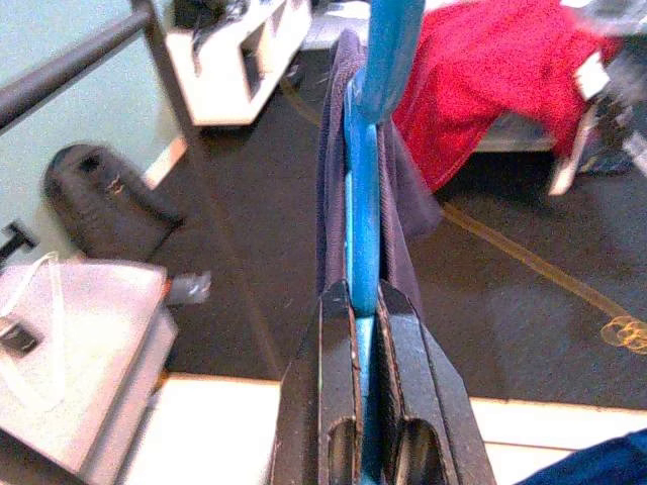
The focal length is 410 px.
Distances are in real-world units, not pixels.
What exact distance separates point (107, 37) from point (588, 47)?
1.097 metres

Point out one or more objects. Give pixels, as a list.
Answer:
- blue hanger (363, 222)

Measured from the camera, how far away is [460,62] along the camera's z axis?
1.070 m

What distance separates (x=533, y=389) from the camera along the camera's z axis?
0.863 m

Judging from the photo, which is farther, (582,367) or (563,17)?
(563,17)

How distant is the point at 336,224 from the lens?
0.111 metres

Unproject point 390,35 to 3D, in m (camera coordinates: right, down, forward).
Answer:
(0.010, -0.030, 0.063)

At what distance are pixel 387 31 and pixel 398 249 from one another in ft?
0.215

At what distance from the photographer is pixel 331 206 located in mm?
114

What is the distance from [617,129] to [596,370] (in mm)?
558

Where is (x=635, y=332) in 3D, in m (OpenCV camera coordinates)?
(0.719, 0.232, 0.939)

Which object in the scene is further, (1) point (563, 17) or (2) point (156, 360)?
(1) point (563, 17)

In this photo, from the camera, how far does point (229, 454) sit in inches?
32.86

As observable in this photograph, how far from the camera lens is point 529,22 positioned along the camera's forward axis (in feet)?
3.909

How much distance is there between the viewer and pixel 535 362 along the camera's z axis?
906 mm

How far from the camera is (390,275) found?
0.108m

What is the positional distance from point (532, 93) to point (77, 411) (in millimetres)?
1165
